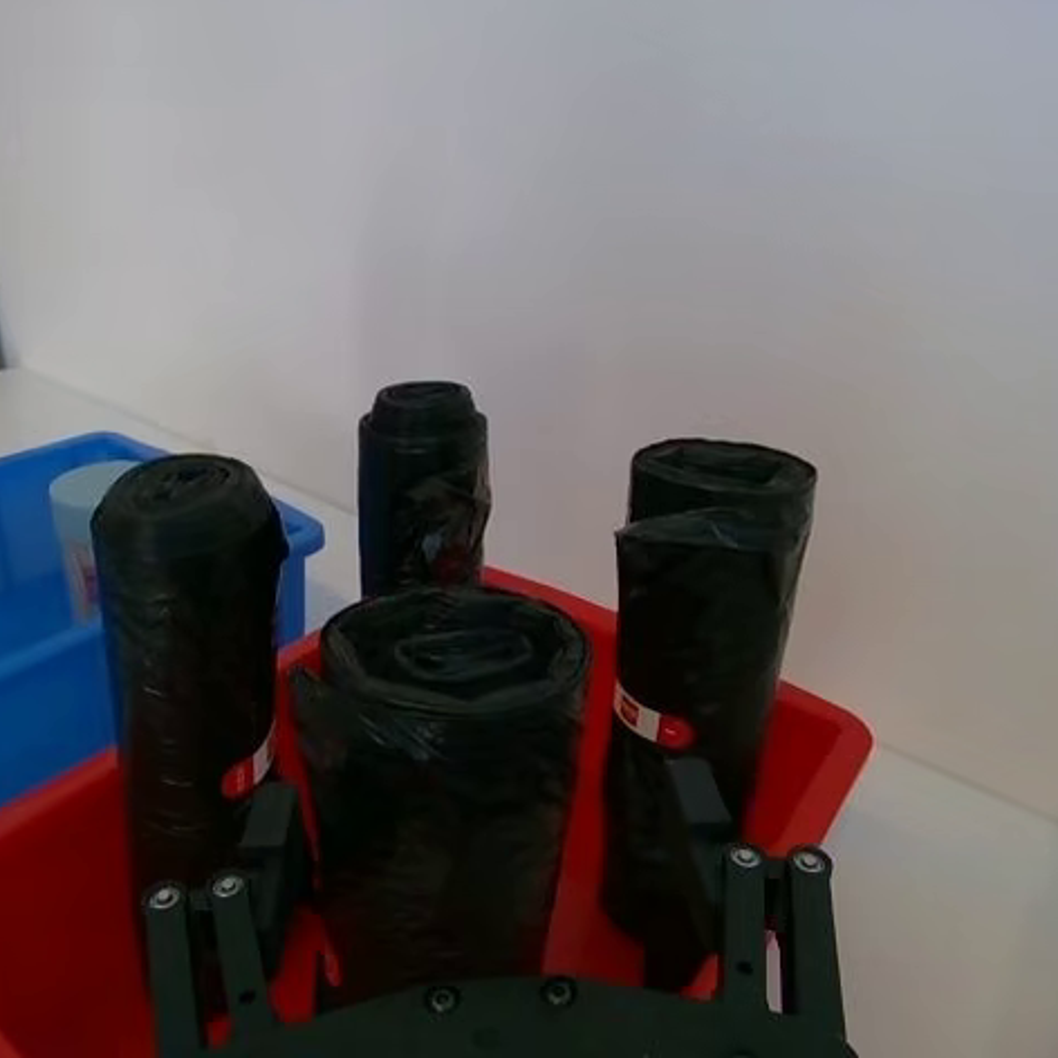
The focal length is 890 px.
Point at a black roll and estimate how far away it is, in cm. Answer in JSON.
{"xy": [442, 711], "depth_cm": 13.5}
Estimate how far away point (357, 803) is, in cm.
14.7
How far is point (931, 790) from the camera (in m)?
0.364
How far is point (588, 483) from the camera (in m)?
0.446
